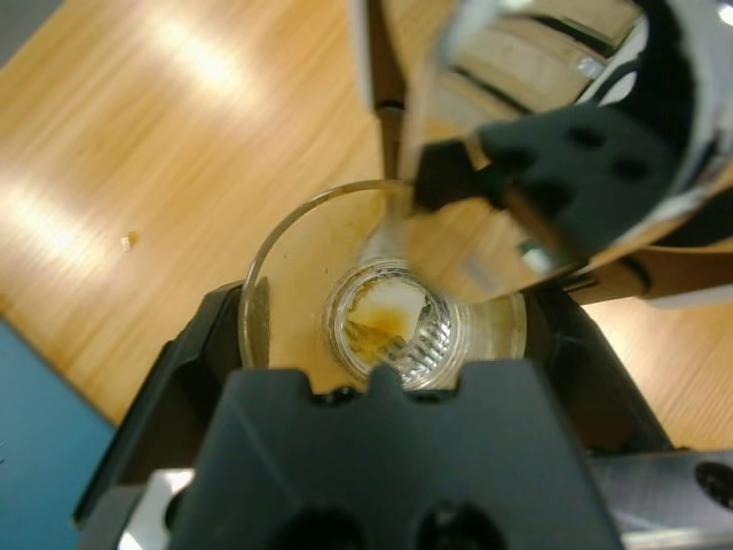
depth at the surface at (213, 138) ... 22.5 cm
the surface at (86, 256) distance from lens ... 21.6 cm
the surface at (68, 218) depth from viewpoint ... 22.1 cm
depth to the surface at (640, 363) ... 19.4 cm
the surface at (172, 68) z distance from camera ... 23.4 cm
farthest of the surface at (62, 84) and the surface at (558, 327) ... the surface at (62, 84)
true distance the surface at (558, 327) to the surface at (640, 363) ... 15.3 cm
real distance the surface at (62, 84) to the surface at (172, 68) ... 8.5 cm
